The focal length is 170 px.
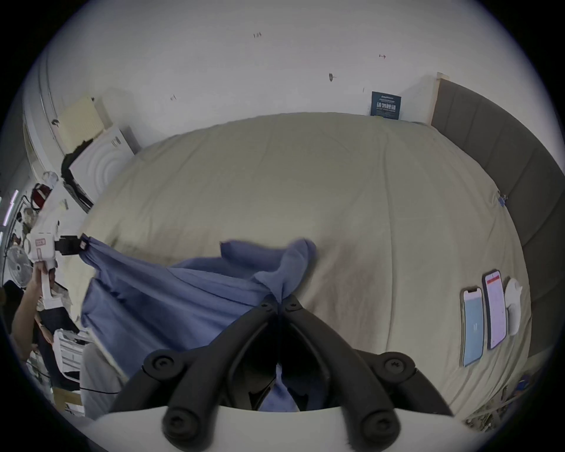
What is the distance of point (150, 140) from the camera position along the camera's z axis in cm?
99.5

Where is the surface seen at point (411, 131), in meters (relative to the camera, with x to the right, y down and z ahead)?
(0.543, -0.398, 0.489)

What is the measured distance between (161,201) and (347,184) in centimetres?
51.3

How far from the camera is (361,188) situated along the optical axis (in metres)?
0.327

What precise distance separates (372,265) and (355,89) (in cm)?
89.5

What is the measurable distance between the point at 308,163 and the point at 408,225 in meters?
0.275

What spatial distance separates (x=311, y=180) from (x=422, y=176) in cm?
30.0

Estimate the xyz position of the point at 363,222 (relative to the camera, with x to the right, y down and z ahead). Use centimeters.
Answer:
(14.6, -0.6, 27.9)

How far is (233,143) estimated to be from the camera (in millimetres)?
553

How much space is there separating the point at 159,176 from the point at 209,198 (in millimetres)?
360

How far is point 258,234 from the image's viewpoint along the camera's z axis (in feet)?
0.983

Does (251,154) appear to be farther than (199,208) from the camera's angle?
Yes

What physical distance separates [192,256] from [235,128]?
0.635 meters

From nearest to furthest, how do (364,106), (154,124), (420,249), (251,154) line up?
(420,249) < (251,154) < (364,106) < (154,124)

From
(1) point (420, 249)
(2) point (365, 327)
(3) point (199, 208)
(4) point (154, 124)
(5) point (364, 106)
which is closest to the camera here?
(2) point (365, 327)

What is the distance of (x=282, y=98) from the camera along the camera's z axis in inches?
28.90

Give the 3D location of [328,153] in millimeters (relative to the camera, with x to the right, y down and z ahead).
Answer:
(127, -202, 423)

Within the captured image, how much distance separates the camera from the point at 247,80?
2.170 ft

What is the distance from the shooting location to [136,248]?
1.058 feet

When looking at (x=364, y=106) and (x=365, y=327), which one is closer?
(x=365, y=327)

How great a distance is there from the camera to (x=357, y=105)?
0.689 metres

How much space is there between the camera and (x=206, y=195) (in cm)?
38.9

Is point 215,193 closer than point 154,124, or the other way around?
point 215,193
